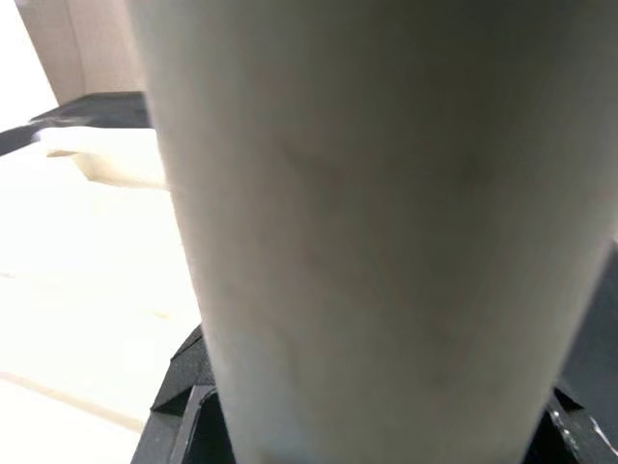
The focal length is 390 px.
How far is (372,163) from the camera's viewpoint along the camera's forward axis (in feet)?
0.14

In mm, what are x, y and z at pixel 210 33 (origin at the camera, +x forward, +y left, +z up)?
(41, 10, 20)

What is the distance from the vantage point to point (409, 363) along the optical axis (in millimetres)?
52

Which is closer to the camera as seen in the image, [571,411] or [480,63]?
[480,63]

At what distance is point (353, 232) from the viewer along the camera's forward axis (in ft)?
0.15

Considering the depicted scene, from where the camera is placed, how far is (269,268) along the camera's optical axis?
0.05 m

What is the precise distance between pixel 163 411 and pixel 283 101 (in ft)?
0.17

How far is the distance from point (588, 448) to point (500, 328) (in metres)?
0.03

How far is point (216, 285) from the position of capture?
2.14 inches

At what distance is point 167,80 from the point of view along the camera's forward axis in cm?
4.5

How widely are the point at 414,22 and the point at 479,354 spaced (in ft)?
0.14

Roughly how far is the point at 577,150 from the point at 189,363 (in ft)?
0.22

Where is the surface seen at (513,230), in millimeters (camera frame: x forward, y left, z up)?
(45, -24, 0)

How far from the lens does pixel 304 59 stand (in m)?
0.04

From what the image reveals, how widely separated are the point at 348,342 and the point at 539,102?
0.116 feet

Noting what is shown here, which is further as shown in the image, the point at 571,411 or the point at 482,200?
the point at 571,411

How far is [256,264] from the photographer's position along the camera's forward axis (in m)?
0.05

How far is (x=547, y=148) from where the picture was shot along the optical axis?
4.2 cm

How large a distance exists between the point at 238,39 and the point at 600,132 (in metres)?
0.04

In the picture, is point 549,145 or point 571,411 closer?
point 549,145

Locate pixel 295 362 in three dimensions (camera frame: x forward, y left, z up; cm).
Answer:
(5.5, 0.2, -1.9)
